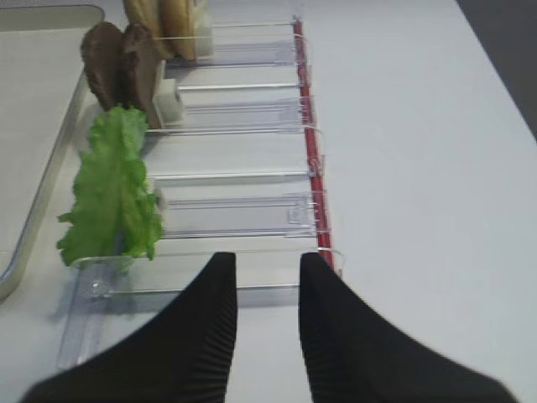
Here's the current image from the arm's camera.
The lettuce has a depth from the camera of twenty-seven centimetres.
The lateral shift required before the jaws line up with the lettuce is ten centimetres to the left.
